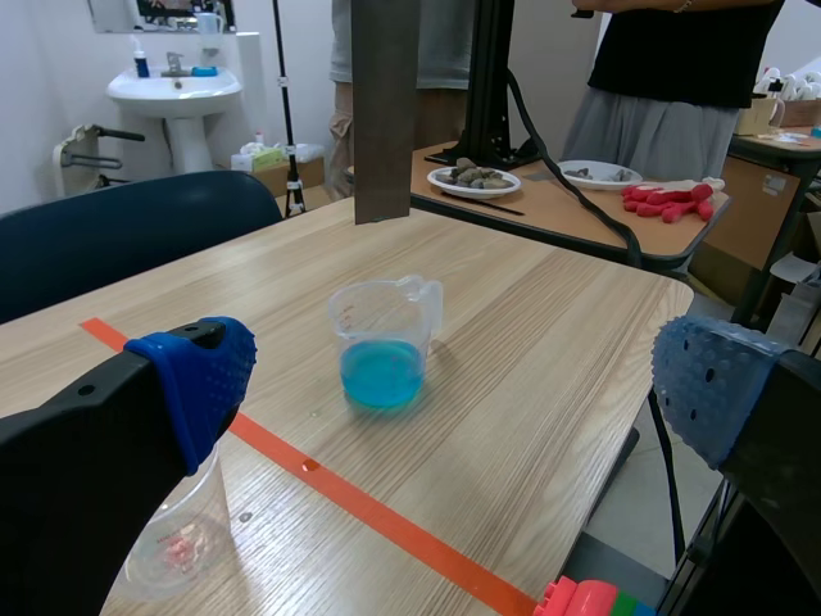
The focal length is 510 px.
Compare the depth of the blue-liquid cup at 386,320 and the strip at 497,593. Which is farther? Answer in a sentence.
Answer: In terms of distance to the camera, between the blue-liquid cup at 386,320 and the strip at 497,593 the larger belongs to the blue-liquid cup.
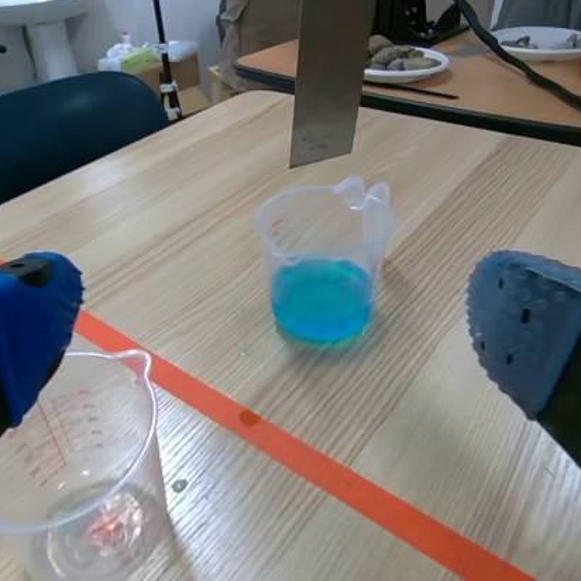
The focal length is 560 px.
Compare the depth of the blue-liquid cup at 326,234 and the strip at 454,552. Which is farther? Answer in a sentence.
Answer: In terms of distance to the camera, between the blue-liquid cup at 326,234 and the strip at 454,552 the larger belongs to the blue-liquid cup.
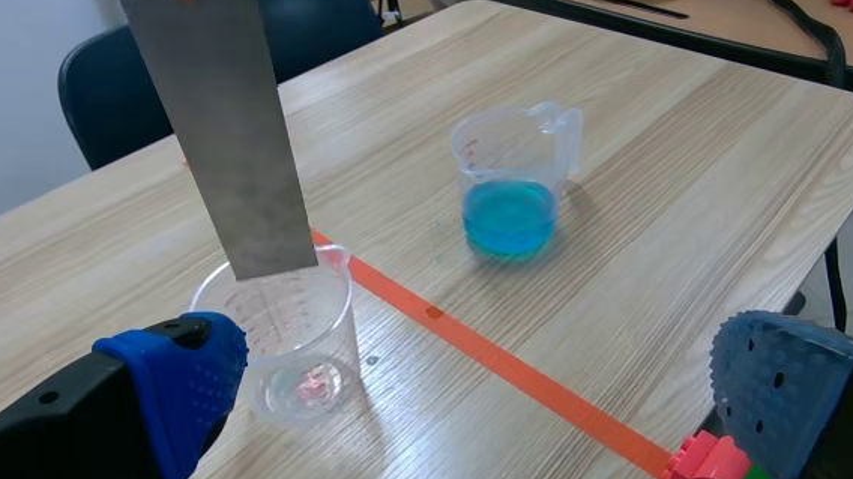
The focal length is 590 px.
Compare the depth of the thin metal sheet at 203,45 and the strip at 596,422. Which is farther? Answer in a sentence.
Answer: In terms of distance to the camera, between the thin metal sheet at 203,45 and the strip at 596,422 the larger belongs to the strip.
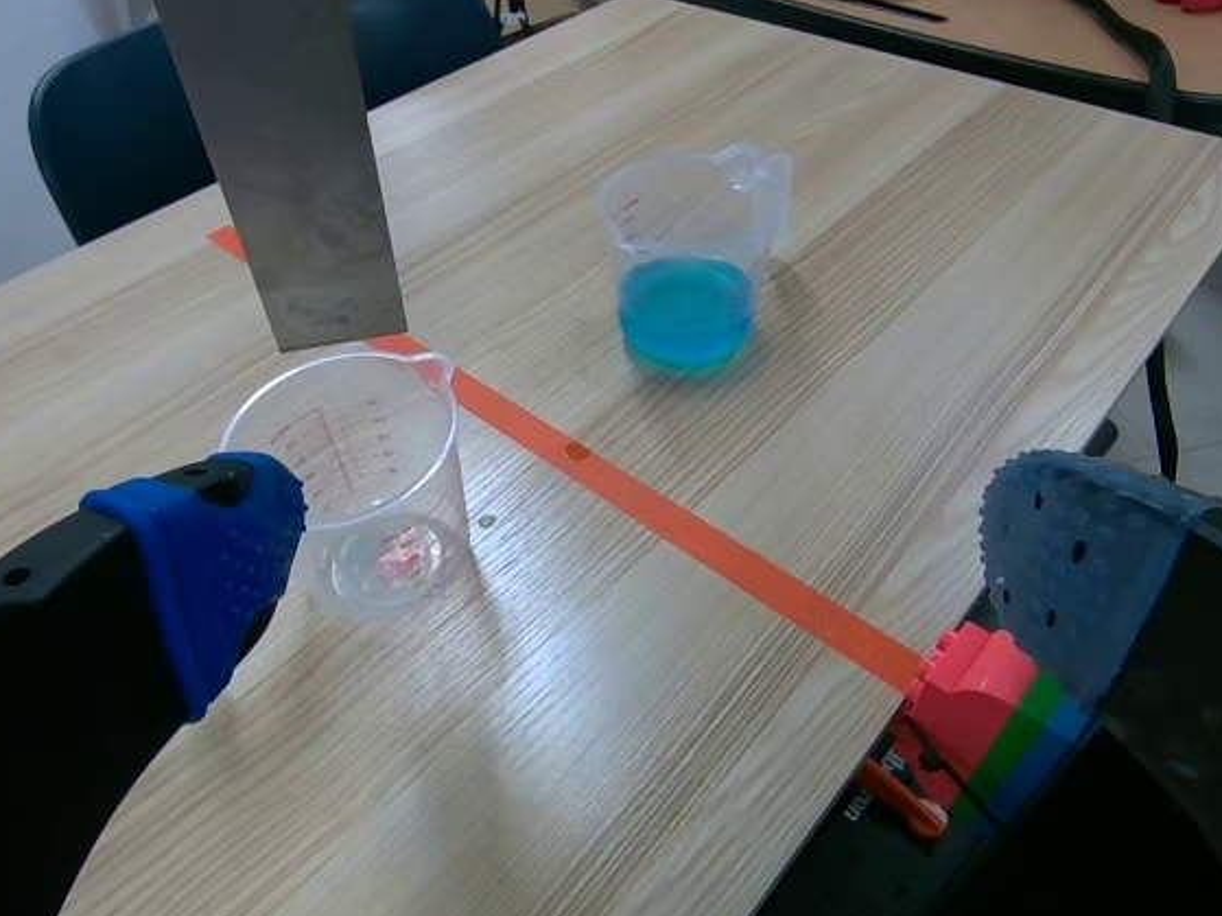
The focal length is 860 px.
Compare the depth of the blue-liquid cup at 696,219 and the strip at 799,602. Which is farther? Answer in a sentence.
Answer: In terms of distance to the camera, between the blue-liquid cup at 696,219 and the strip at 799,602 the larger belongs to the blue-liquid cup.
